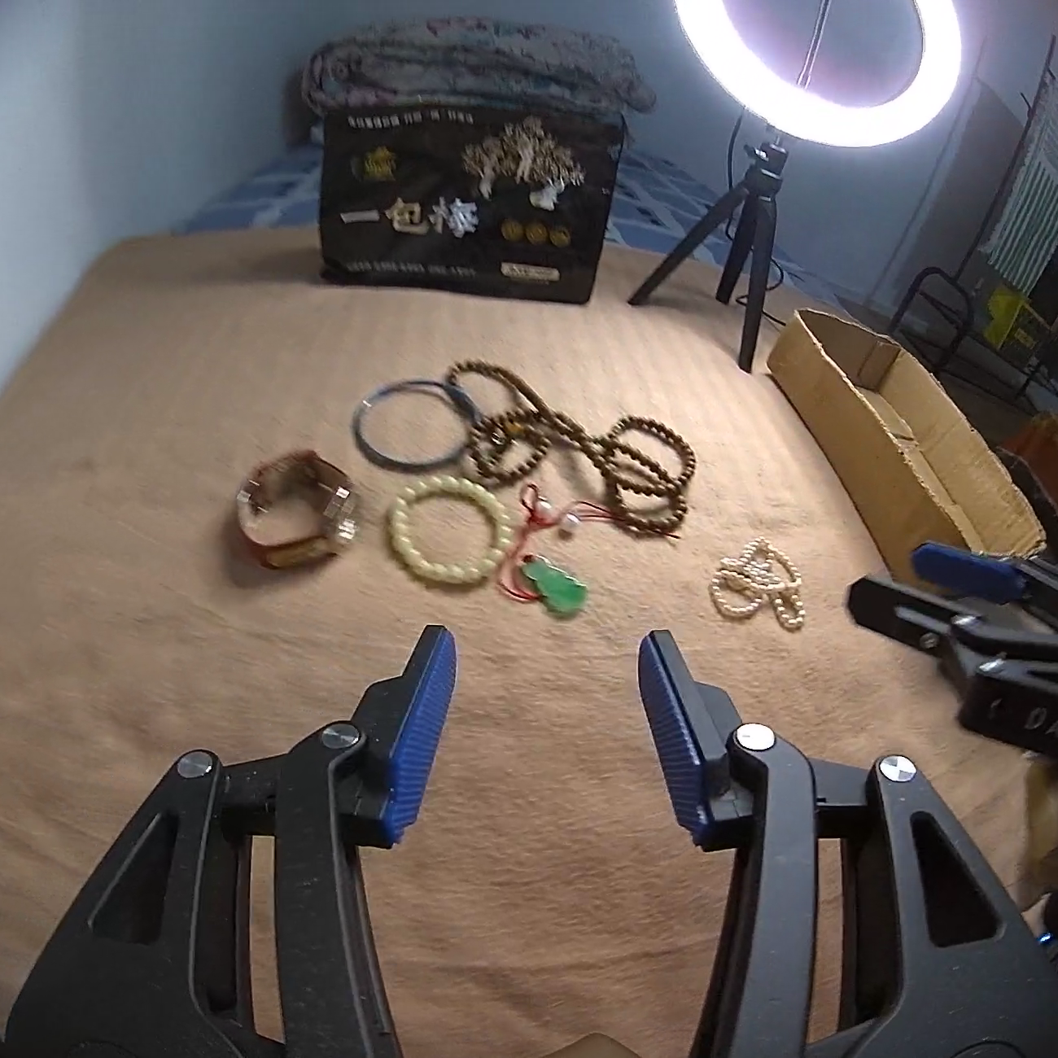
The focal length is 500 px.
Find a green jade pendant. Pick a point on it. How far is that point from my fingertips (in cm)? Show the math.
Where the fingertips would meet: pixel (540, 645), depth ≈ 13.1 cm
Green jade pendant: pixel (561, 589), depth ≈ 22.2 cm
Forward = object depth − fingertip depth = 22.2 − 13.1 = 9.1 cm
Right of the fingertips ≈ 0.9 cm
Down from the fingertips ≈ -0.1 cm
Distance = √(forward² + right² + down²) = √(9.1² + 0.9² + (-0.1)²) = 9.1 cm
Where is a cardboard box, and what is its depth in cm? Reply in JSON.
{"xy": [936, 472], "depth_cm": 36.5}
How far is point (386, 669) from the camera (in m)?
0.185
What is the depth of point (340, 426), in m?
0.263
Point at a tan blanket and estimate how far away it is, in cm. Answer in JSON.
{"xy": [574, 924], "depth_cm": 13.5}
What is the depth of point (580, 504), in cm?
25.9
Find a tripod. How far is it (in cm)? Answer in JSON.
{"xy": [754, 247], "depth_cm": 35.8}
